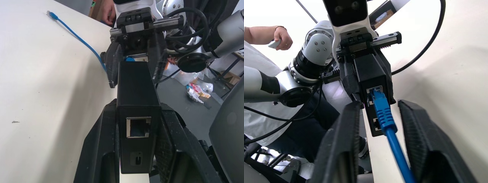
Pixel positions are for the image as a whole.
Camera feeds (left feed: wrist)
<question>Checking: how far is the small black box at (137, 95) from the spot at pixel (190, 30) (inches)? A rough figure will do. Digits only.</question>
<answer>11</answer>
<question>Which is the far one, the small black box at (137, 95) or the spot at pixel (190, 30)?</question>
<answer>spot at pixel (190, 30)</answer>
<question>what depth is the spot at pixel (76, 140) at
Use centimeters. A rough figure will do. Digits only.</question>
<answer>17</answer>
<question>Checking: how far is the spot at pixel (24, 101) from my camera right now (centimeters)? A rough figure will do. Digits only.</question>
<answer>17</answer>
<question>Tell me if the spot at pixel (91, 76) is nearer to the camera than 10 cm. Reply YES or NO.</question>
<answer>NO</answer>
